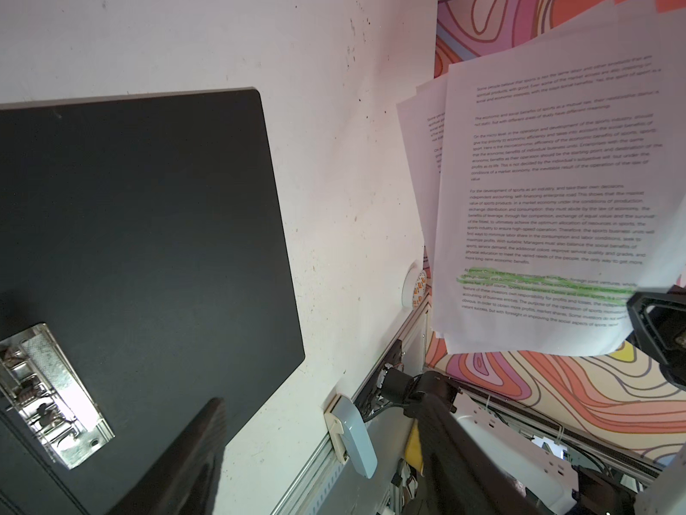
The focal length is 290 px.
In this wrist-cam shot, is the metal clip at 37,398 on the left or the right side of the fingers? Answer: Left, no doubt.
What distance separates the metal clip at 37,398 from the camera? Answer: The camera is 0.17 meters from the metal clip at 37,398.
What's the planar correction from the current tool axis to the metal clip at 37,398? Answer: The alignment correction needed for the metal clip at 37,398 in the gripper's own frame is 0.17 meters left and 0.06 meters down.
